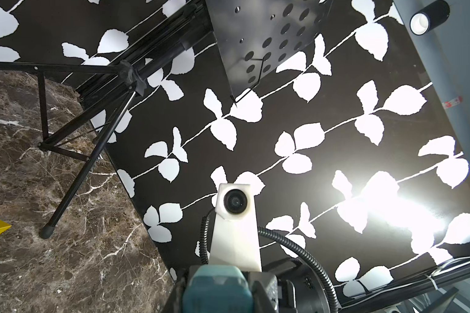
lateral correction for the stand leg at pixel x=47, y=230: left
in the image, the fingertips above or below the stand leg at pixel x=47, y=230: below
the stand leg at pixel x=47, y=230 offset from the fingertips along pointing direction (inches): 9.3
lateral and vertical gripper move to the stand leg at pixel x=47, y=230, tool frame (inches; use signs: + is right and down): -12.1, 6.8
